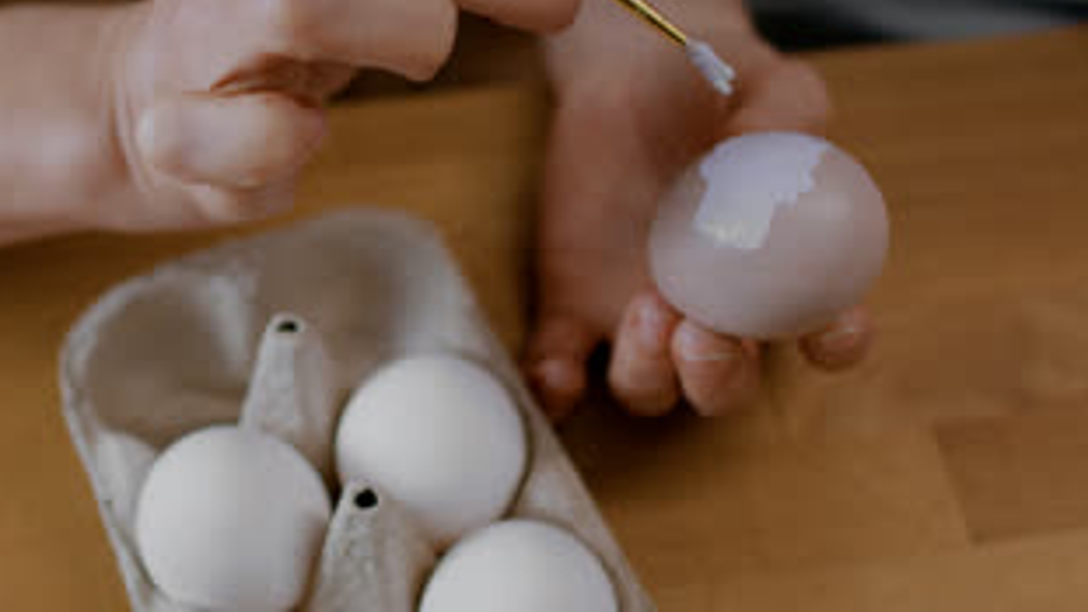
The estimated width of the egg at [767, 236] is 46 millimeters.
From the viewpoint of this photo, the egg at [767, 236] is 375 millimeters away.
